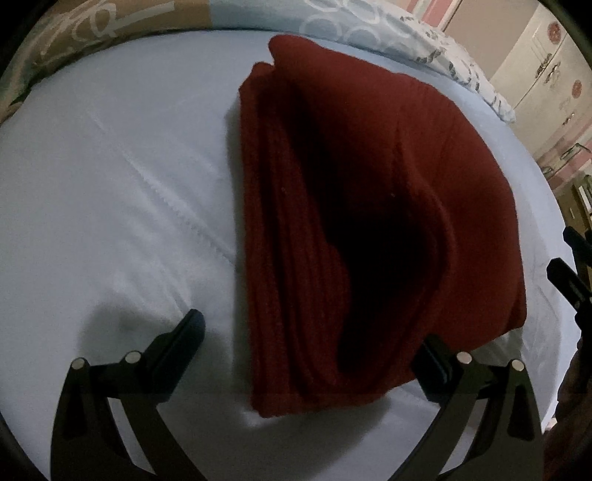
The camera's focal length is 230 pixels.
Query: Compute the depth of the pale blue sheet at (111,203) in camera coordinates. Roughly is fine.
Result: 0.11 meters
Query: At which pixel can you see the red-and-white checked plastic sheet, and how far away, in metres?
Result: Can't see any red-and-white checked plastic sheet
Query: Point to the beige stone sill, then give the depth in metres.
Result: No beige stone sill in view
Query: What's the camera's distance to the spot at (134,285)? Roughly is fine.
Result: 0.10 meters
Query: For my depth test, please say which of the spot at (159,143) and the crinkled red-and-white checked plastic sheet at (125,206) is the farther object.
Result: Not in the image
